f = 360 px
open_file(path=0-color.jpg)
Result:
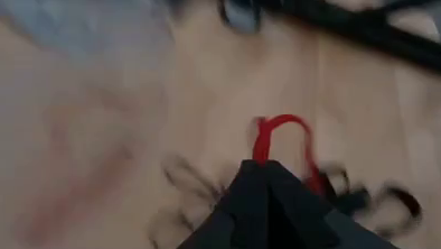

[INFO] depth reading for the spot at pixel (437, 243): 0.39 metres.
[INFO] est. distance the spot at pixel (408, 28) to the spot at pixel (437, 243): 0.39 metres.
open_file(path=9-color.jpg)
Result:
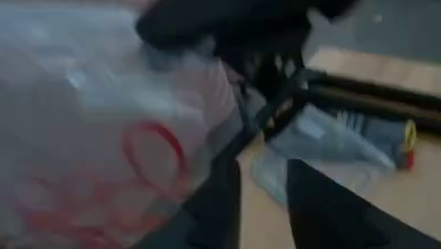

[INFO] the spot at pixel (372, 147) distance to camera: 0.52 metres.
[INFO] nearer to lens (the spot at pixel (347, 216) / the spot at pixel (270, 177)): The spot at pixel (347, 216).
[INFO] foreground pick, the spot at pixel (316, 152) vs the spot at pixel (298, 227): The spot at pixel (298, 227).
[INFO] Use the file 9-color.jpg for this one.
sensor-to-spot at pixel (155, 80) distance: 0.14 metres.
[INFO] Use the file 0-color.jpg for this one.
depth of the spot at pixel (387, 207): 0.40 metres.
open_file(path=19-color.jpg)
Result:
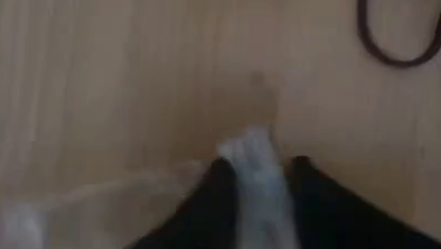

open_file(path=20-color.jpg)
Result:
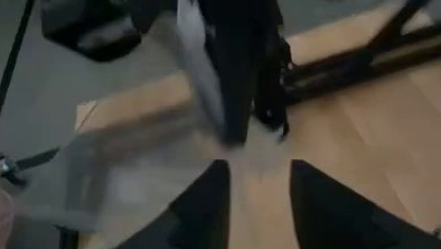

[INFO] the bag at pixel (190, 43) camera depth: 0.17 metres.
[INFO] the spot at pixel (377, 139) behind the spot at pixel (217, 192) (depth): 0.47 metres.
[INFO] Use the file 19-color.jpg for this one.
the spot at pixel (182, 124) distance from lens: 0.09 metres.
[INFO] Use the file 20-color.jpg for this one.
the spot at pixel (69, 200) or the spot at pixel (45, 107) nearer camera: The spot at pixel (69, 200).
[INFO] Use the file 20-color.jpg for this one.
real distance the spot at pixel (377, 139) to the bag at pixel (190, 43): 0.46 metres.
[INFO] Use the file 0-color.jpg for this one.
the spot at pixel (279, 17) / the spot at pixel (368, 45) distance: 0.15 metres.
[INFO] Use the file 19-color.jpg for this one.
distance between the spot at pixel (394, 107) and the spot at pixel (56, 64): 0.08 metres.
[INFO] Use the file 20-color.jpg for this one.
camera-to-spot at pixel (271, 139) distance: 0.60 metres.
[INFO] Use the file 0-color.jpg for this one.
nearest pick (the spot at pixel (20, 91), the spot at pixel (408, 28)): The spot at pixel (20, 91).
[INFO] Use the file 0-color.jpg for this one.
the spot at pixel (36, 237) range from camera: 0.30 metres.
